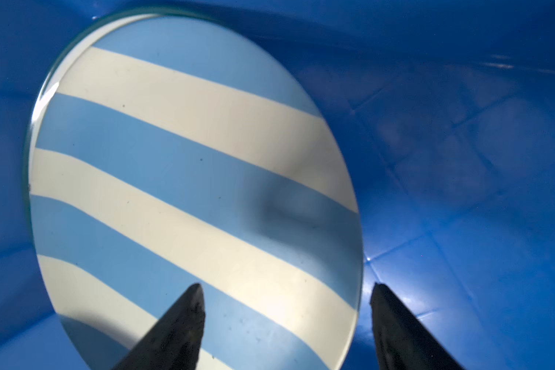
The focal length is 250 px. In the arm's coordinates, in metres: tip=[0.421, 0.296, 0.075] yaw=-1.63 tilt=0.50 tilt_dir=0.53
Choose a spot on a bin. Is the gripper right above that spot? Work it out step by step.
Bin: pixel (522, 170)
Spot straight below the gripper: (297, 276)
Error right in the image ≈ 0.100 m
Error up in the image ≈ 0.043 m
Image right, in the arm's axes = (cos(yaw), sin(yaw)) = (cos(-1.63), sin(-1.63)) = (-0.059, -0.998)
Image up, in the arm's axes = (-sin(yaw), cos(yaw)) = (0.998, -0.059)
Move = error right · image right + error up · image up = 0.100 · (-0.059, -0.998) + 0.043 · (0.998, -0.059) = (0.037, -0.102) m
New position = tip + move = (0.421, 0.296) + (0.037, -0.102) = (0.458, 0.194) m
Distance to move = √(0.037² + (-0.102)²) = 0.109 m
Lined up (within 0.02 m)? 0.109 ≥ 0.02, so no
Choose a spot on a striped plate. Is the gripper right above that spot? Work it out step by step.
Striped plate: pixel (194, 178)
Spot straight below the gripper: (297, 276)
Error right in the image ≈ -0.053 m
Error up in the image ≈ 0.039 m
Image right, in the arm's axes = (cos(yaw), sin(yaw)) = (cos(-1.63), sin(-1.63)) = (-0.059, -0.998)
Image up, in the arm's axes = (-sin(yaw), cos(yaw)) = (0.998, -0.059)
Move = error right · image right + error up · image up = -0.053 · (-0.059, -0.998) + 0.039 · (0.998, -0.059) = (0.042, 0.051) m
New position = tip + move = (0.421, 0.296) + (0.042, 0.051) = (0.463, 0.347) m
Distance to move = √(0.042² + 0.051²) = 0.066 m
Lined up (within 0.02 m)? 0.066 ≥ 0.02, so no
